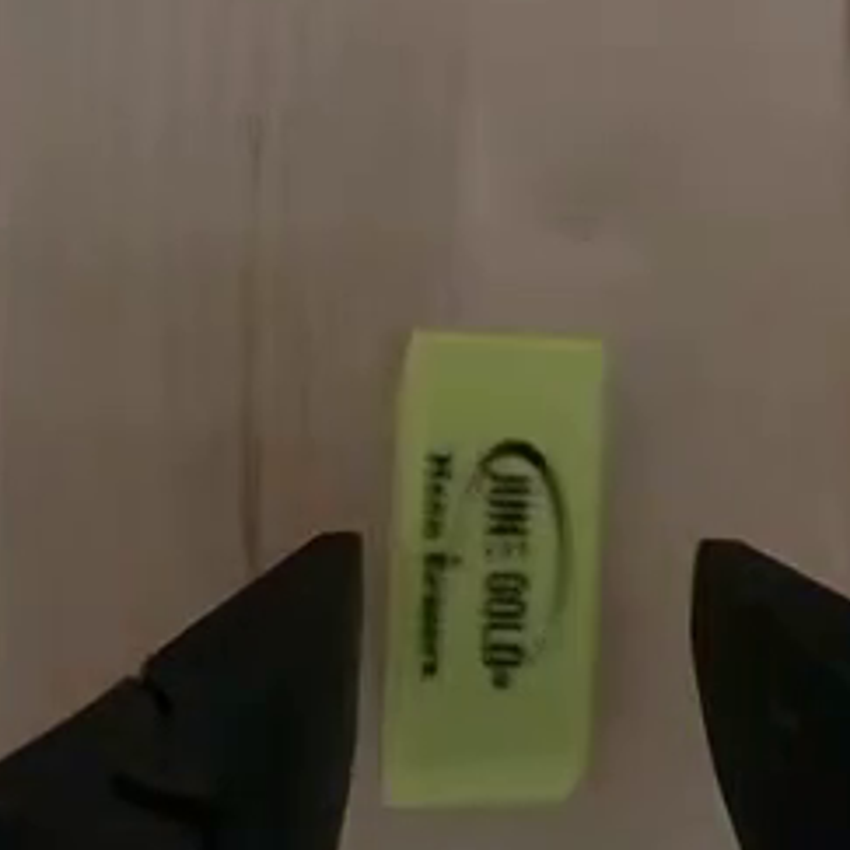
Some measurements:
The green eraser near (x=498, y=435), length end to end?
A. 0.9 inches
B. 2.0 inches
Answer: B.
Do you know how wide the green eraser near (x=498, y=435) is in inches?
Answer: 0.9 inches.
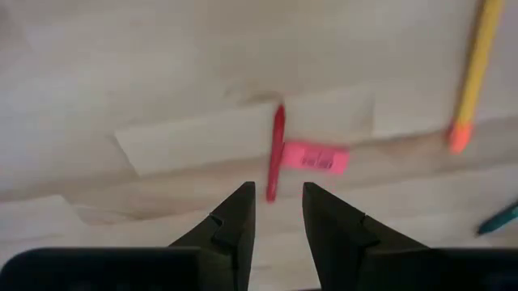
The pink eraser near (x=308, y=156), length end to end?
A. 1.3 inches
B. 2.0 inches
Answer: B.
